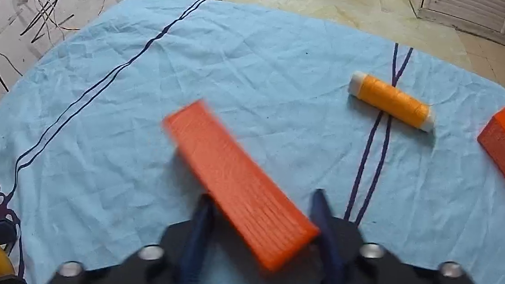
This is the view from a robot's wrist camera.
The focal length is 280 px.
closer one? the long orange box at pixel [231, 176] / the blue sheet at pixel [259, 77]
The long orange box.
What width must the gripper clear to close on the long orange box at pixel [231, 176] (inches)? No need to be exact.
Roughly 1 inch.
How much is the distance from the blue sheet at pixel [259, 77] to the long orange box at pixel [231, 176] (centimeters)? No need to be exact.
Roughly 9 centimeters.
